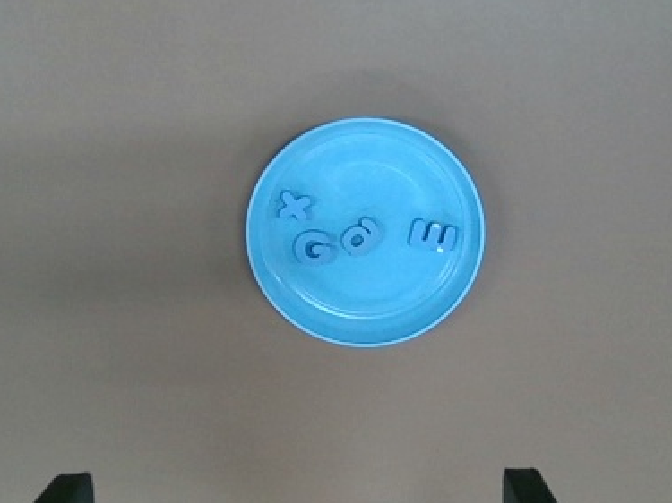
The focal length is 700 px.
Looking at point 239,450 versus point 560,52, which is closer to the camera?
point 560,52

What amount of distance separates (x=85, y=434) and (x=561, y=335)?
453 millimetres

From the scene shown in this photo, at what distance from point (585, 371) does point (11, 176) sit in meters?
0.53

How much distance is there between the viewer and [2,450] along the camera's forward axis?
0.68m

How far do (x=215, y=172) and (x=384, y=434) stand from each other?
28.7cm

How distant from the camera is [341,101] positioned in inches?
22.17

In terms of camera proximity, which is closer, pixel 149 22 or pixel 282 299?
pixel 149 22

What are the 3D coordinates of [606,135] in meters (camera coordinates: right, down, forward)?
(0.222, -0.096, 0.562)

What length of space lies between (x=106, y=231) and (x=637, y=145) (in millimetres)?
454

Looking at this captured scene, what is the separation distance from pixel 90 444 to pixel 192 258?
21.8 cm

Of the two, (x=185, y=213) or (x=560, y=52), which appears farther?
(x=185, y=213)

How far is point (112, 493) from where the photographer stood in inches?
26.98

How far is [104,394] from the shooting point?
65.3cm

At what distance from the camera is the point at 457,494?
670mm

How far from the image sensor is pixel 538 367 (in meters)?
0.63

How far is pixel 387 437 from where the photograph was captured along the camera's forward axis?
65.4cm

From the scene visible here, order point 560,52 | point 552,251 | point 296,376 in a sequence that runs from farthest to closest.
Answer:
point 296,376, point 552,251, point 560,52

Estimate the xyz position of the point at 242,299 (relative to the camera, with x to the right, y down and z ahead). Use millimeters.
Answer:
(-82, 43, 619)

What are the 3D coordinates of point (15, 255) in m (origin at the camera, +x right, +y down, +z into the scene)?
(-0.283, 0.003, 0.614)

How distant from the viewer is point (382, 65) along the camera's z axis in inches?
21.78

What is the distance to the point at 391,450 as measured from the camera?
2.159ft

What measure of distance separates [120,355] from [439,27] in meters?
0.40

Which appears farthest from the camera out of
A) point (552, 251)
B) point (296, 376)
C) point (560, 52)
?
point (296, 376)
